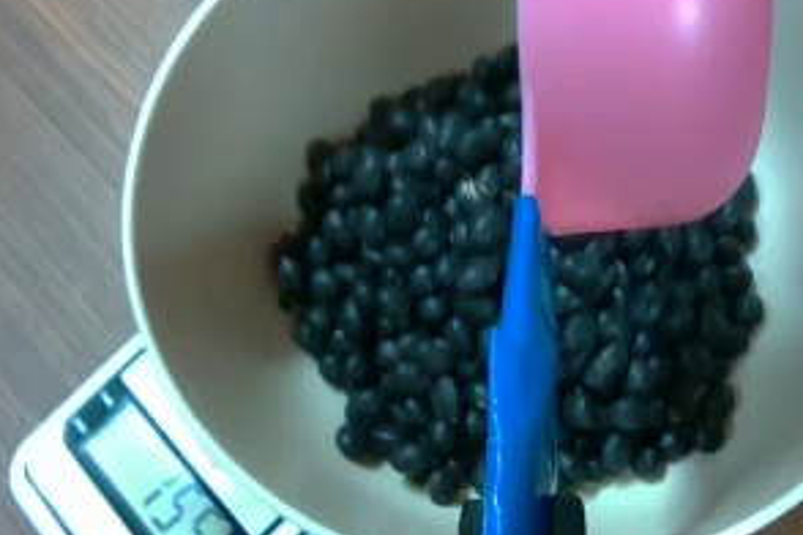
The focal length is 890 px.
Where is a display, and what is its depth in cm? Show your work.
Position in the image: (154, 484)
Opposite edges: (131, 509), (186, 468)
Span in the image = sqrt((186 - 131)**2 + (509 - 468)**2) = 69 px
Real span ~ 1.9 cm
Depth = focal length * real span / span in the image = 890 * 1.9 / 69 = 24.5 cm
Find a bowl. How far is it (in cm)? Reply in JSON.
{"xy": [367, 1], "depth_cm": 22.6}
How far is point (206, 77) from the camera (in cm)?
20.2
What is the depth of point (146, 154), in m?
0.19
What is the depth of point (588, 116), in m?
0.12
